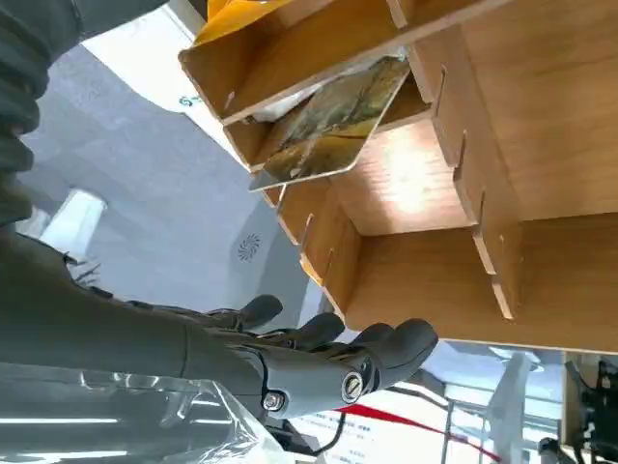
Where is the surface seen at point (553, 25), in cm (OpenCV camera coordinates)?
(8.4, -7.1, 14.3)

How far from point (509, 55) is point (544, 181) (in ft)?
0.200

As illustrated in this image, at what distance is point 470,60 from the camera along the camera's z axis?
163mm

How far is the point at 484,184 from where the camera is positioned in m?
0.165

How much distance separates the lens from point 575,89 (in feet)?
0.506

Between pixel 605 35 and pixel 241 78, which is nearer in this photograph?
pixel 605 35

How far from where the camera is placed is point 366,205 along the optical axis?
246 mm

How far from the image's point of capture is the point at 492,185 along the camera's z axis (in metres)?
0.173

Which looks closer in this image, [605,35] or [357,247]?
[605,35]

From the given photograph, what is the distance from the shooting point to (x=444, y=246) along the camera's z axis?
227 millimetres

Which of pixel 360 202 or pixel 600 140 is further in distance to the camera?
pixel 360 202

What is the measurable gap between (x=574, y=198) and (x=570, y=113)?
43 mm

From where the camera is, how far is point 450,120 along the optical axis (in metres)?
0.146

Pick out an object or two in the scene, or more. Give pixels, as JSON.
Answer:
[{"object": "card", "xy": [334, 120]}]

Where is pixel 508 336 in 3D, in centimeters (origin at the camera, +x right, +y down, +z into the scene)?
(8.5, 4.5, 17.8)

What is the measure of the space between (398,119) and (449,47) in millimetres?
34

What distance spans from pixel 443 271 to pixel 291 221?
3.31 inches

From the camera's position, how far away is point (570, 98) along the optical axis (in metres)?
0.157
